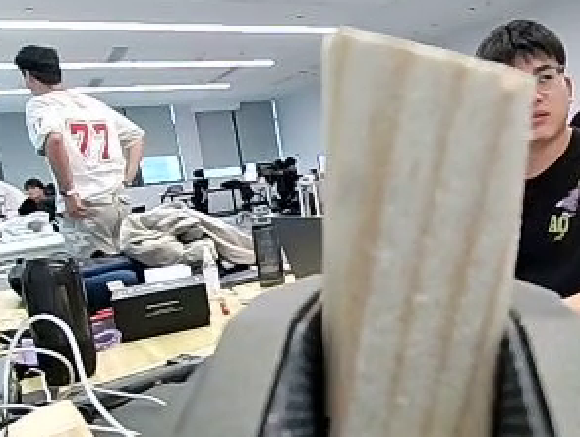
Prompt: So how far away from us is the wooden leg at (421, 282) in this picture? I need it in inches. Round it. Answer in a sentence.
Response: Measured from the camera, the wooden leg at (421, 282) is 3 in away.

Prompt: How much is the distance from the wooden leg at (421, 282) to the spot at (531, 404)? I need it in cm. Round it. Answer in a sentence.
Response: The vector from the wooden leg at (421, 282) to the spot at (531, 404) has a length of 2 cm.

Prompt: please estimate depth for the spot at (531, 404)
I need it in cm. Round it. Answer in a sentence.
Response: The spot at (531, 404) lies at roughly 6 cm from the camera.

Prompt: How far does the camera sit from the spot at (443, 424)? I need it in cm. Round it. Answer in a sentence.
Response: In this image, the depth of the spot at (443, 424) is roughly 7 cm.

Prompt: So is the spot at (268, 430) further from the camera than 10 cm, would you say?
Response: no

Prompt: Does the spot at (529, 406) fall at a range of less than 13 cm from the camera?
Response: yes

